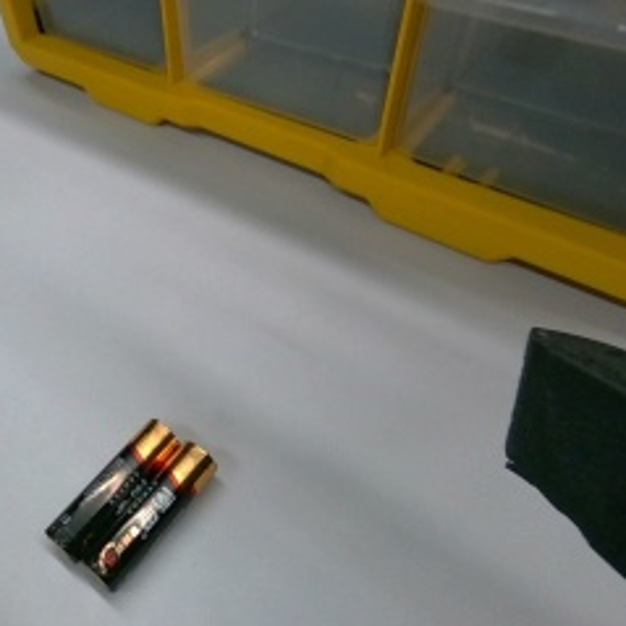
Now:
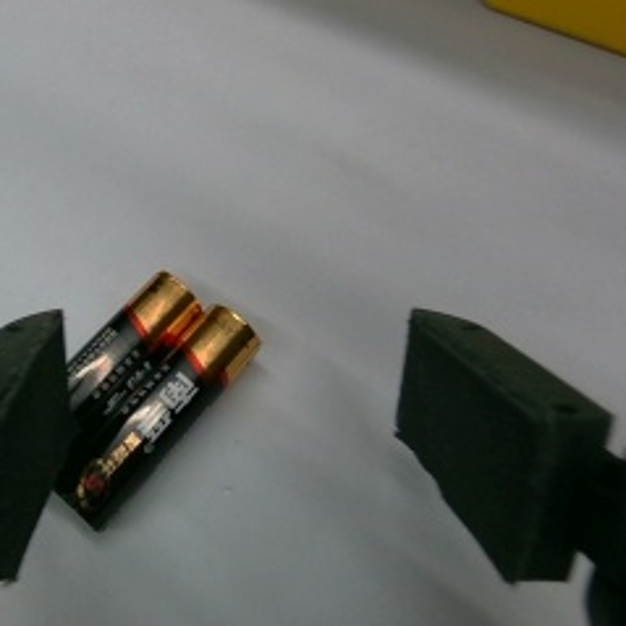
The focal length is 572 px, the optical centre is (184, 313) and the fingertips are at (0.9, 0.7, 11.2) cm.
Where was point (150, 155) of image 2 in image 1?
[144, 333]
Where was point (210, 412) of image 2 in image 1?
[185, 512]
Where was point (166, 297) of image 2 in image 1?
[156, 436]
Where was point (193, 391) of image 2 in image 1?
[172, 498]
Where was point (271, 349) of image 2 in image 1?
[227, 469]
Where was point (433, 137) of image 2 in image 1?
[342, 316]
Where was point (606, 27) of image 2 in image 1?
[455, 238]
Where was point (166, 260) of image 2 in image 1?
[155, 411]
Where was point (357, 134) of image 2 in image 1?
[290, 315]
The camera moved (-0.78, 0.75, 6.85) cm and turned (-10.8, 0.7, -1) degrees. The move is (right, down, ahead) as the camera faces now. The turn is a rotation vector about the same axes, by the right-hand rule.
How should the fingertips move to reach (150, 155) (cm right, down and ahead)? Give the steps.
Match in image 1: (144, 333)
Lens distortion: small
Without the rotation = (144, 333) rotated by (10.8, -0.7, 1) degrees = (137, 224)
Shift in y = 224 - 155 = 69 px
Pixels from centre = 224 - 313 = -89 px
Depth = (focal length * move down - pixels from centre * move ahead) / shift = (572 * 0.75 - (-89) * 6.85) / 69 = (429 - (-609.65)) / 69 = 1038.65 / 69 = 15.1 cm
Right of the camera = (x - centre x) * depth / focal length = (150 - 184) * 15.1 / 572 = -0.9 cm
Down from the camera = (y - centre y) * depth / focal length = (155 - 313) * 15.1 / 572 = -4.2 cm
Offset = (right, down, depth) - fingertips = (-0.9, -4.2, 15.1) - (0.9, 0.7, 11.2) = (-1.8, -4.9, 3.9) cm
Between the fingers? no
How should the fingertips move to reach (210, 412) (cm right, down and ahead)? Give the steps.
Match in image 1: (185, 512)
Lens distortion: small
Without the rotation = (185, 512) rotated by (10.8, -0.7, 1) degrees = (176, 397)
Shift in x = 176 - 210 = -34 px
Pixels from centre = 176 - 184 = -8 px
Depth = (focal length * move right - pixels from centre * move ahead) / shift = (572 * (-0.78) - (-8) * 6.85) / (-34) = (-446.16 - (-54.8)) / (-34) = -391.36 / (-34) = 11.5 cm
Right of the camera = (x - centre x) * depth / focal length = (210 - 184) * 11.5 / 572 = 0.5 cm
Down from the camera = (y - centre y) * depth / focal length = (412 - 313) * 11.5 / 572 = 2.0 cm
Offset = (right, down, depth) - fingertips = (0.5, 2.0, 11.5) - (0.9, 0.7, 11.2) = (-0.4, 1.3, 0.3) cm
Between the fingers? maybe
